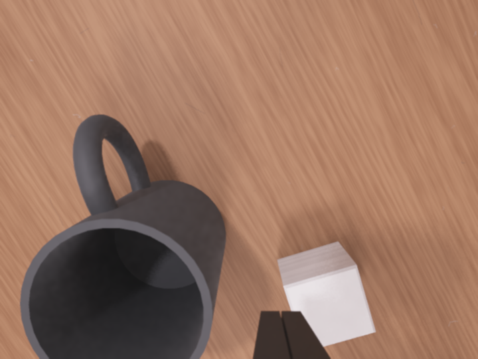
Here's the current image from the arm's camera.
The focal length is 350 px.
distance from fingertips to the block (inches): 2.8
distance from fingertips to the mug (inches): 4.8
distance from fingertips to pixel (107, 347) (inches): 3.2
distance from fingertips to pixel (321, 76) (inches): 5.2
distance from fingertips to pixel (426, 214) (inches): 5.3
